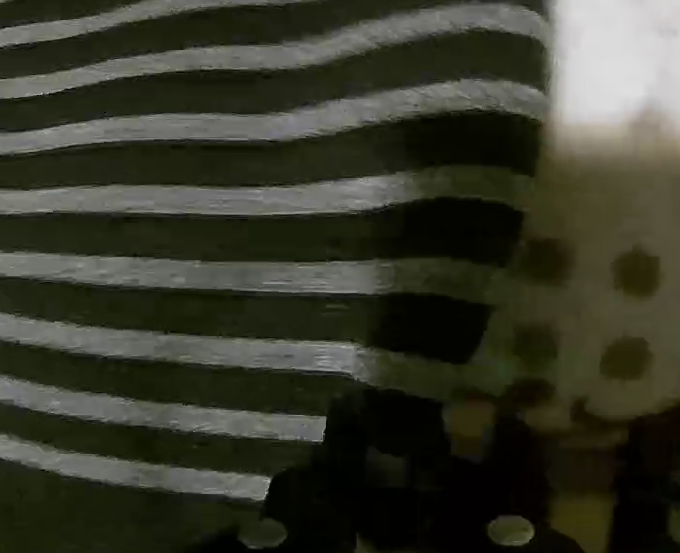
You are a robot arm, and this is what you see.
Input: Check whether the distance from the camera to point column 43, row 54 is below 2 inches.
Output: No.
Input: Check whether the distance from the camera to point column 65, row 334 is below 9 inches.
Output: Yes.
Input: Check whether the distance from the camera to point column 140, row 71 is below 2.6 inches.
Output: No.
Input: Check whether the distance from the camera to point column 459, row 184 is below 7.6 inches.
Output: Yes.
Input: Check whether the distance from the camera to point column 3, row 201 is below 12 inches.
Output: Yes.
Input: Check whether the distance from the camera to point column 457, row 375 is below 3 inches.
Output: No.
